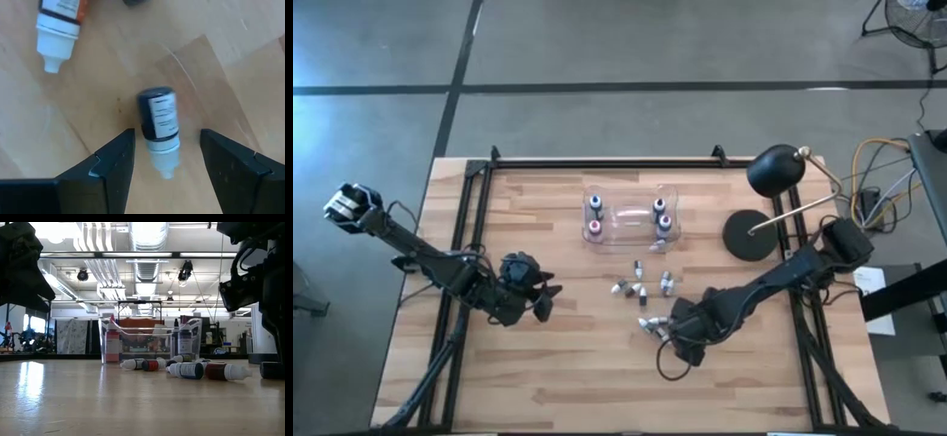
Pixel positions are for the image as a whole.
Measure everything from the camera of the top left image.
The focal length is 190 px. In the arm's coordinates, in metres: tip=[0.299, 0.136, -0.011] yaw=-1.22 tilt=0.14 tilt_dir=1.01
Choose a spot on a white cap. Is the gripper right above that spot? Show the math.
White cap: pixel (165, 158)
Where the gripper would land: (172, 140)
Gap right in the picture ≈ -0.003 m
Gap up in the picture ≈ -0.006 m
Picture right, in the arm's axes = (cos(yaw), sin(yaw)) = (cos(-1.22), sin(-1.22)) = (0.344, -0.939)
Picture up, in the arm's axes = (-sin(yaw), cos(yaw)) = (0.939, 0.344)
Move = gap right * picture right + gap up * picture up = -0.003 * (0.344, -0.939) + (-0.006) * (0.939, 0.344) = (-0.007, 0.001) m
New position = tip + move = (0.299, 0.136) + (-0.007, 0.001) = (0.292, 0.137) m
Length of the move = sqrt((-0.007)^2 + 0.001^2) = 0.007 m
Lined up (within 0.02 m)? 0.007 < 0.02, so yes
